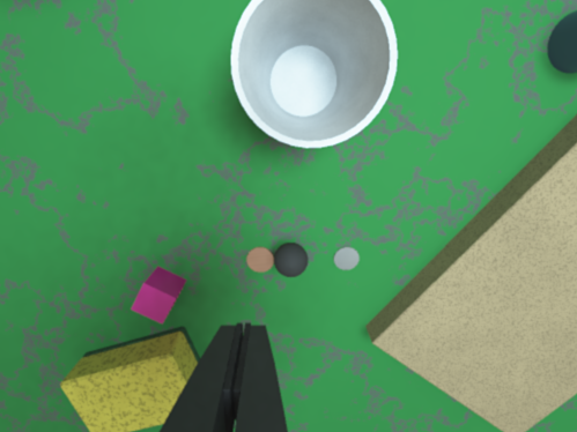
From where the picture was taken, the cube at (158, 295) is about 236 mm away.
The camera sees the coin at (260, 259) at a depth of 255 mm.
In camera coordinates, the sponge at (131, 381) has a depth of 252 mm.
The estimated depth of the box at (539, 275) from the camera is 238 mm.
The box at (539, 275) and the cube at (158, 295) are 291 mm apart.
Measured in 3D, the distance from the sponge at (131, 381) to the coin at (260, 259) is 145 mm.
